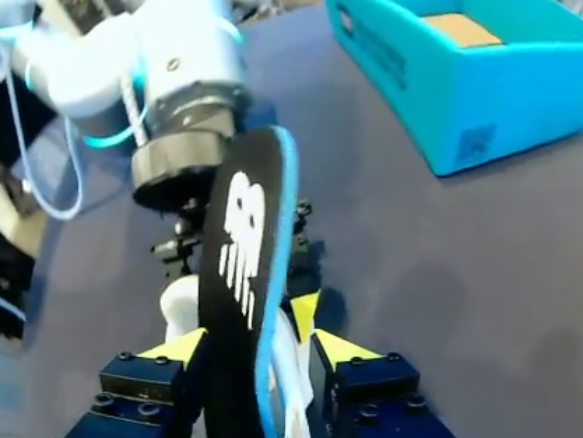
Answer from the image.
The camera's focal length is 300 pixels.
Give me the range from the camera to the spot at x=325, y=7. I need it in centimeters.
56.2 centimeters
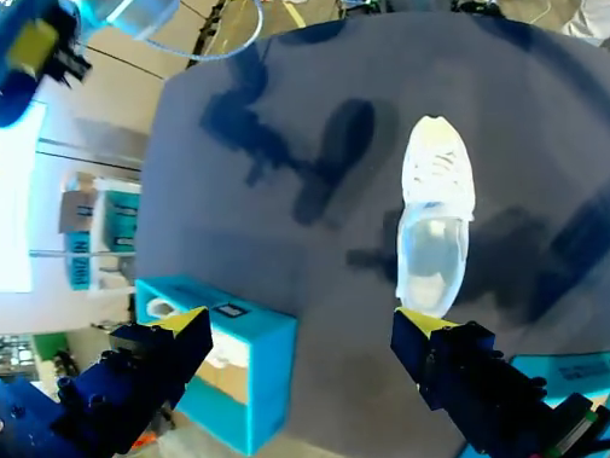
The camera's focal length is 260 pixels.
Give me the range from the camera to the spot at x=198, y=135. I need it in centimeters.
61.1 centimeters
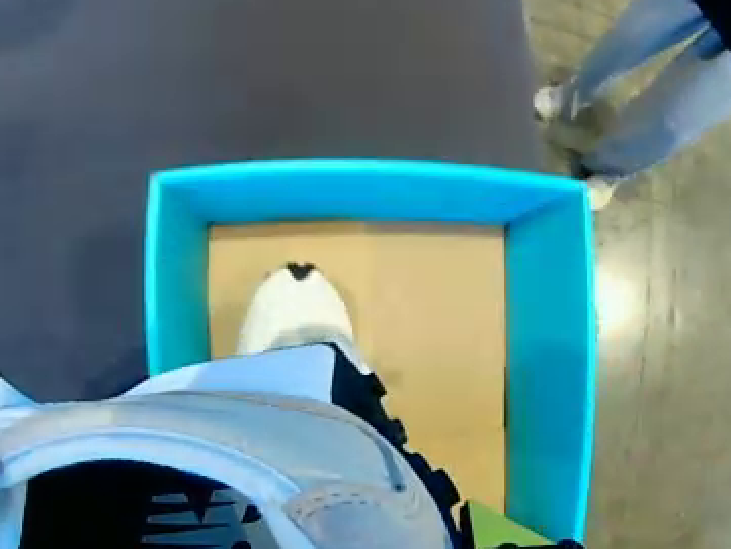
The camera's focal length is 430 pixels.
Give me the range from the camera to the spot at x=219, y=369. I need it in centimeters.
12.9 centimeters
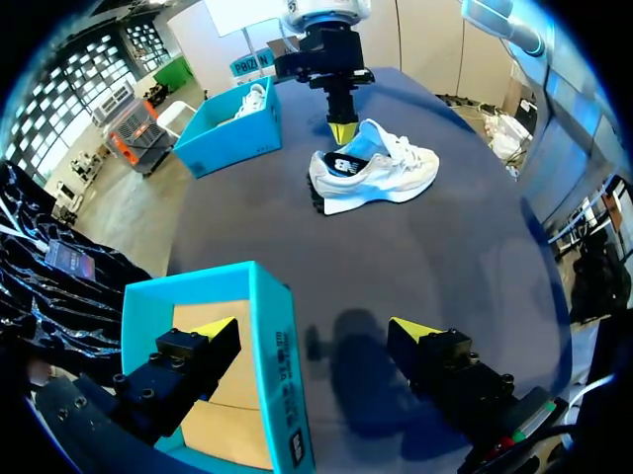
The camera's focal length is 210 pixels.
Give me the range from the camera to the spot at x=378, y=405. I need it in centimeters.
24.2 centimeters
